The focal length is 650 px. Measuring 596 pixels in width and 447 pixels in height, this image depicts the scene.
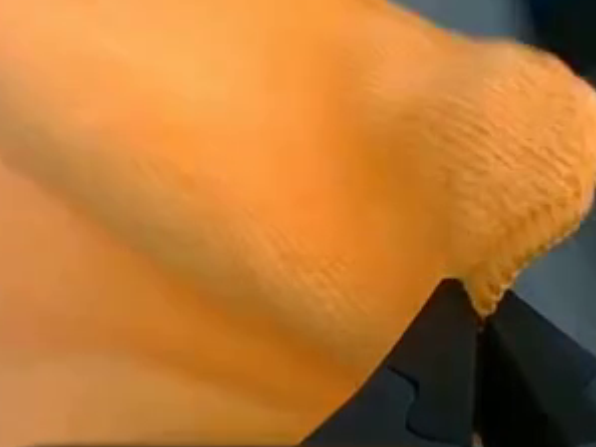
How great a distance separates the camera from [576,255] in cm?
261.1

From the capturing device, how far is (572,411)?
0.06 metres

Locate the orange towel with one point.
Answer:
(524,195)

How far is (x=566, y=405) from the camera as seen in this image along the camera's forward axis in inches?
2.46

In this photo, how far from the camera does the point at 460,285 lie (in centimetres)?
9.4

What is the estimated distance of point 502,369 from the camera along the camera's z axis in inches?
3.05

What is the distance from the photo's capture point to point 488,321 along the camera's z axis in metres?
0.09
